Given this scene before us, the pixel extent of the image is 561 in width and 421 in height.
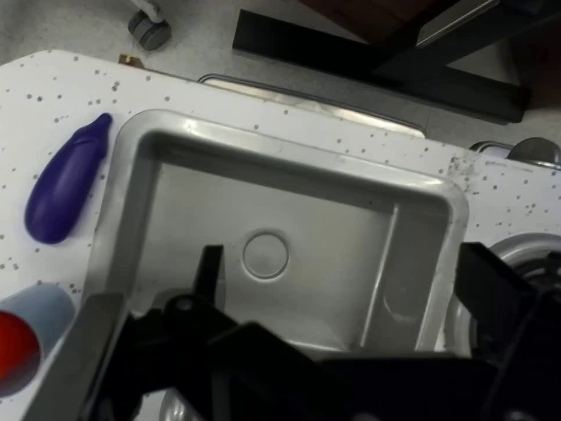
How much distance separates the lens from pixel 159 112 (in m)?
0.274

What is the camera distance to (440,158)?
0.309 meters

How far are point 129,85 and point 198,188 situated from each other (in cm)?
10.1

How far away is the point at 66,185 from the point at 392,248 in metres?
0.250

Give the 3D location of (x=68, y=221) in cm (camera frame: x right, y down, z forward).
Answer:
(-12.9, 0.7, 25.8)

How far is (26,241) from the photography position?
0.272 meters

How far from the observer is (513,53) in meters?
0.909

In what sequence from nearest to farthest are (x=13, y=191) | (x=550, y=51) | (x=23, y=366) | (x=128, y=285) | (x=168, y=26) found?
(x=23, y=366)
(x=13, y=191)
(x=128, y=285)
(x=168, y=26)
(x=550, y=51)

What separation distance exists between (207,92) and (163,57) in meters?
0.579

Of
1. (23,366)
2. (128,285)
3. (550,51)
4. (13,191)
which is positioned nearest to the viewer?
(23,366)

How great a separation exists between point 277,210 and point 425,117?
64.1 centimetres

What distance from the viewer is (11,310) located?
9.06 inches

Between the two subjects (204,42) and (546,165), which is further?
(204,42)

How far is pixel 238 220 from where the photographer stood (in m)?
0.352

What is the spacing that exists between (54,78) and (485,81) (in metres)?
0.848

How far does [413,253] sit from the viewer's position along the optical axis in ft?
1.119

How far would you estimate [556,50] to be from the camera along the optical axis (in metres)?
0.808

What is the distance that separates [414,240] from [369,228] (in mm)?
39

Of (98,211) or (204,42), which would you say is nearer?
(98,211)

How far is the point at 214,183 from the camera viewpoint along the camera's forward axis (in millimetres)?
347

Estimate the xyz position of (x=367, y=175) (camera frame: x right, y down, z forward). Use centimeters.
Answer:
(6.1, -2.5, 30.2)

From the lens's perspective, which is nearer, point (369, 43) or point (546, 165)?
point (546, 165)

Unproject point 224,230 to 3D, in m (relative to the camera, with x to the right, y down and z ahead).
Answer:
(-0.047, 0.017, 0.352)
